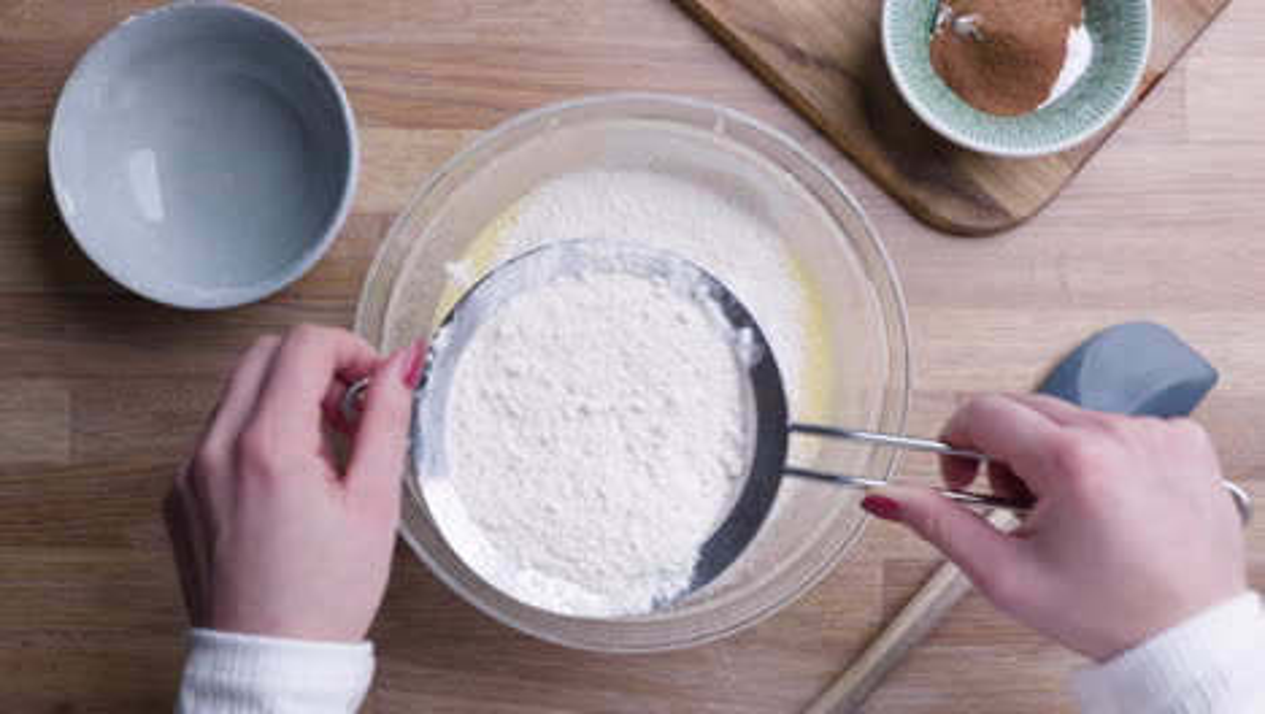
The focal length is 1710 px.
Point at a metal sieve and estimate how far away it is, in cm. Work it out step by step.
Pixel: (758, 385)
Edge pixels: (352, 385), (1244, 515)
Size in pixels = sqrt((1244 - 352)^2 + (515 - 385)^2) = 901 px
Physical size: about 37.1 cm
Depth = focal length * physical size / size in pixels = 1710 * 37.1 / 901 = 70.4 cm
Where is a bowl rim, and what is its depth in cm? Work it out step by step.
Pixel: (809, 163)
Edge pixels: (636, 93), (674, 650)
Size in pixels = sqrt((674 - 636)^2 + (650 - 93)^2) = 558 px
Physical size: about 24.2 cm
Depth = focal length * physical size / size in pixels = 1710 * 24.2 / 558 = 74.2 cm
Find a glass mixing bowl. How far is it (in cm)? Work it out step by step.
Pixel: (833, 334)
Edge pixels: (509, 123), (839, 555)
Size in pixels = sqrt((839 - 509)^2 + (555 - 123)^2) = 544 px
Physical size: about 24.0 cm
Depth = focal length * physical size / size in pixels = 1710 * 24.0 / 544 = 75.4 cm
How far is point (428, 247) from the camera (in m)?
0.75
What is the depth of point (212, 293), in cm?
73.3
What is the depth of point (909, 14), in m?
0.74
